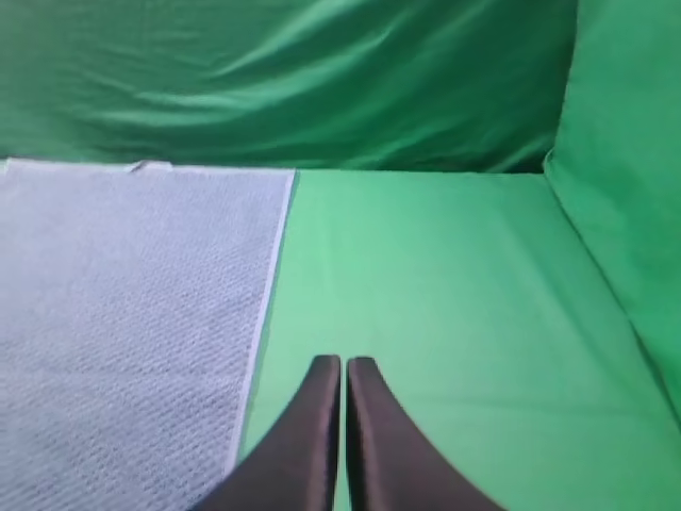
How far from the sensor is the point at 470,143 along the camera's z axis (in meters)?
0.71

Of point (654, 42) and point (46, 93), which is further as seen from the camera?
point (46, 93)

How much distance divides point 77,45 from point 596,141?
0.64 metres

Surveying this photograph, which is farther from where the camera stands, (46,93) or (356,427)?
(46,93)

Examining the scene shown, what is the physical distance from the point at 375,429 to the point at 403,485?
0.051 ft

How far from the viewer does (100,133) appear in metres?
0.77

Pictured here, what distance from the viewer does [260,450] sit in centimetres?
7.9

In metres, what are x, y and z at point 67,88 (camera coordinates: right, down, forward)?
(-0.375, -0.211, 0.727)

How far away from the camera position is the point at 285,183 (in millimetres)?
694

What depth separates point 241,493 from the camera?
0.221ft

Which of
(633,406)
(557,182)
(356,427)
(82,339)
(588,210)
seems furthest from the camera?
(557,182)

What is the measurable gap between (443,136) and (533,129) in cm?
11.5

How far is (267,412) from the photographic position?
0.44m

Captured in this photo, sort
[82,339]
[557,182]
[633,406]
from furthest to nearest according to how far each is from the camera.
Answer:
[557,182], [82,339], [633,406]

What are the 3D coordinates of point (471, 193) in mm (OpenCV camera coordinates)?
(165, -62, 662)

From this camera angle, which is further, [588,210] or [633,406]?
[588,210]

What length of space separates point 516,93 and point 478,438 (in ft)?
1.41

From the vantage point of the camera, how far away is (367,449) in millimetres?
80

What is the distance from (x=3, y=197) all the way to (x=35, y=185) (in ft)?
0.13

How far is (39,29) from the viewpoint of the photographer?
2.205ft

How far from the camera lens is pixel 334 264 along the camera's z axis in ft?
1.88

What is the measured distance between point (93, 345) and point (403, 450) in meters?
0.49

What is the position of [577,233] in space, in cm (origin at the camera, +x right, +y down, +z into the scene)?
(26.7, -1.0, 59.5)
